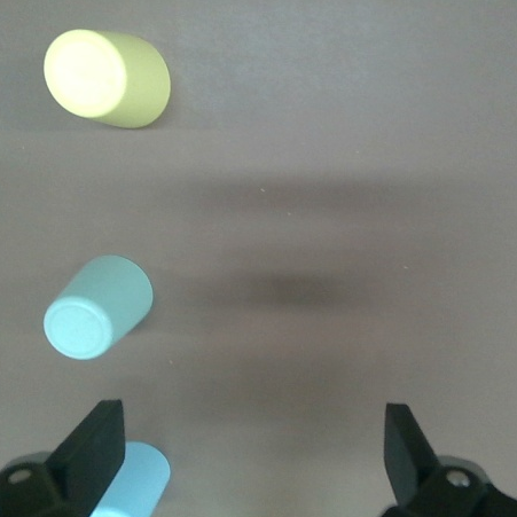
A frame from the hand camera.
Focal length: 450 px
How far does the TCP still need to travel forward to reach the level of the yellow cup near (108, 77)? Approximately 155mm.
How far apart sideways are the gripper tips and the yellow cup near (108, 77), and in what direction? I'd say 110mm to the left.
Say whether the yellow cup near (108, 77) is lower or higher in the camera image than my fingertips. The yellow cup near (108, 77) is higher in the camera image.
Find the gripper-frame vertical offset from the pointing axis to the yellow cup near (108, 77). That's 161mm up, gripper frame.
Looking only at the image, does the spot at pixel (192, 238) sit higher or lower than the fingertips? The spot at pixel (192, 238) is higher in the image.
